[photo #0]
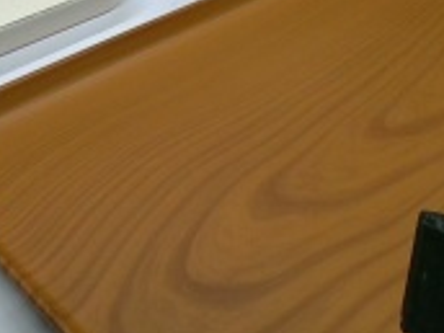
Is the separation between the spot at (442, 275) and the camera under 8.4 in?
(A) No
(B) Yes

(B) Yes

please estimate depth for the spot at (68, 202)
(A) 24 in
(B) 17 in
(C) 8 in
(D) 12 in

(C) 8 in

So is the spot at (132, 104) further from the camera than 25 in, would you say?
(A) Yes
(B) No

(B) No

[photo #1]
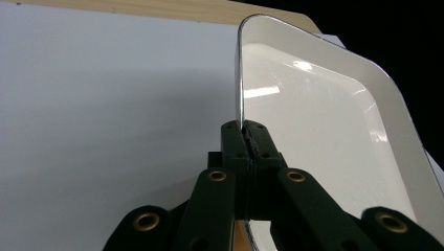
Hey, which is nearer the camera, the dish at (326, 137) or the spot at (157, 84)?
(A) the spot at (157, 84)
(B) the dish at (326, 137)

(B) the dish at (326, 137)

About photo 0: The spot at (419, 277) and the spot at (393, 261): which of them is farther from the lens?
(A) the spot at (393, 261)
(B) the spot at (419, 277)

(A) the spot at (393, 261)

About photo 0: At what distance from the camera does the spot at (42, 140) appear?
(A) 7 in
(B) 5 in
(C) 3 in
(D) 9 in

(D) 9 in

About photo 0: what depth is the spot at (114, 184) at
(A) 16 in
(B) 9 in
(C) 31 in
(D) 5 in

(B) 9 in

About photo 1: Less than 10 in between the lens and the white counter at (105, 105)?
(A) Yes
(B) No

(A) Yes

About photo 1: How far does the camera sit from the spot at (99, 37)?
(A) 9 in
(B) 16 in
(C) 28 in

(A) 9 in

